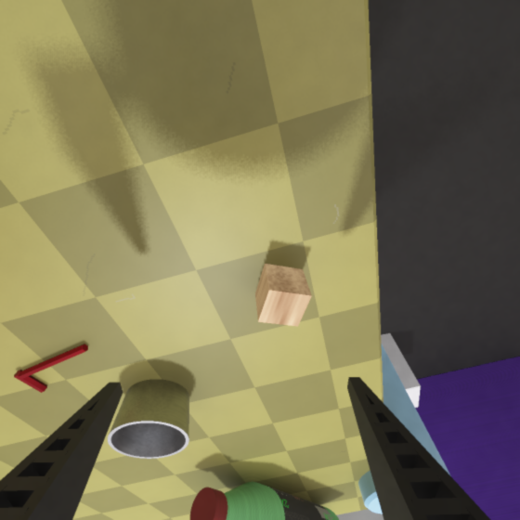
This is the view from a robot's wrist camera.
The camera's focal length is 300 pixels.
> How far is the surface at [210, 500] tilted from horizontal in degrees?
89
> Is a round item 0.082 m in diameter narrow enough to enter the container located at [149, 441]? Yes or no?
No
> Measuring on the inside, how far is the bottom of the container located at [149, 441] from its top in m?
0.020
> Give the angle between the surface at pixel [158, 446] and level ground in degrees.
85
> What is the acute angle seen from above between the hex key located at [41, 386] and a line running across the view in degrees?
25
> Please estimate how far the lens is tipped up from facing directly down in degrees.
35
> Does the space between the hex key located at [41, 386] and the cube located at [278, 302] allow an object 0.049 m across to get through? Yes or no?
Yes
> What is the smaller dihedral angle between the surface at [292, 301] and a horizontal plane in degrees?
0
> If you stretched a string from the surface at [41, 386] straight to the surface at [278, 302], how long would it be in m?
0.152
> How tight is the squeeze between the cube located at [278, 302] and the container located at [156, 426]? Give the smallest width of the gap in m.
0.084
